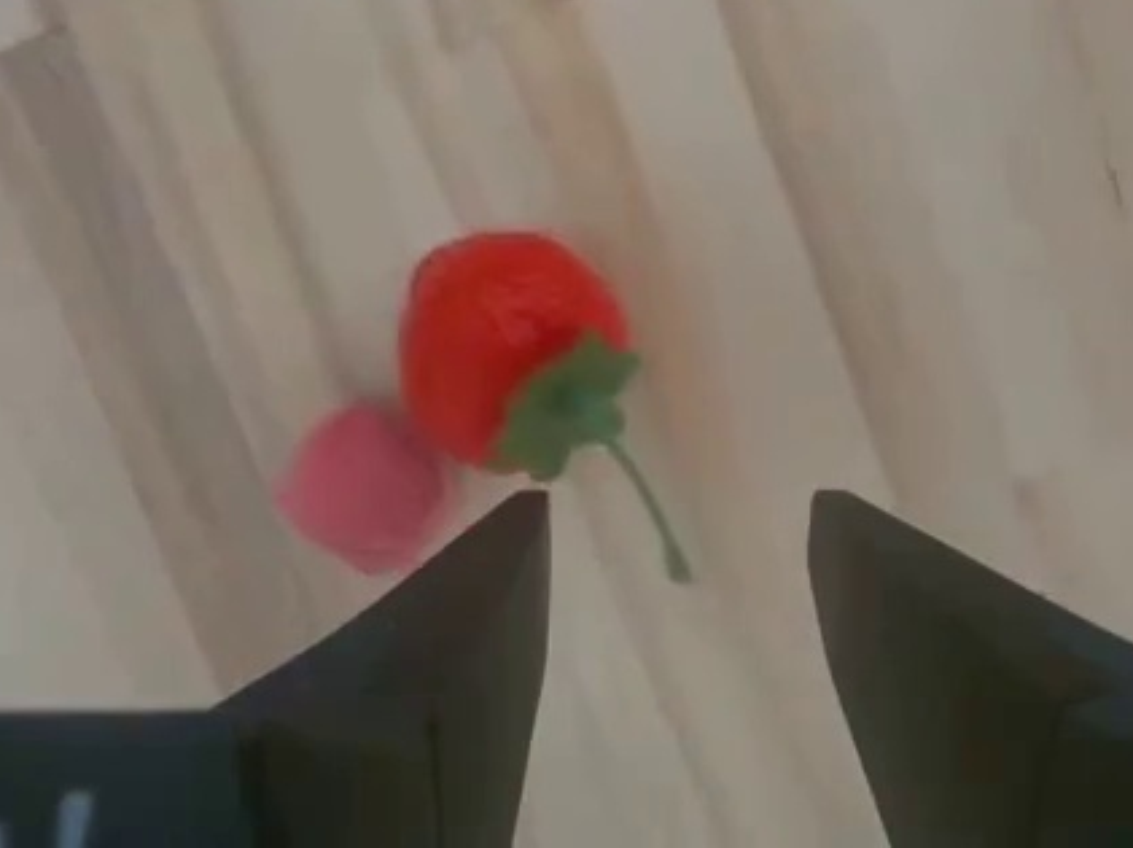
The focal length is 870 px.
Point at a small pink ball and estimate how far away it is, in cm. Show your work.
Location: (361, 488)
Opposite edges: (300, 444), (435, 529)
Span in the image = √((435 − 300)² + (529 − 444)²) = 160 px
True span ≈ 2.9 cm
Distance = focal length × true span / span in the image = 870 × 2.9 / 160 = 15.8 cm
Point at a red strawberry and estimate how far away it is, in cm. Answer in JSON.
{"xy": [518, 362], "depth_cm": 13.3}
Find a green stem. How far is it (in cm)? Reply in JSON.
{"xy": [679, 569], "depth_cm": 17.1}
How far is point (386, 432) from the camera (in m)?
0.16
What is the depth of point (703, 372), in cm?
16.5
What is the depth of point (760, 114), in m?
0.16
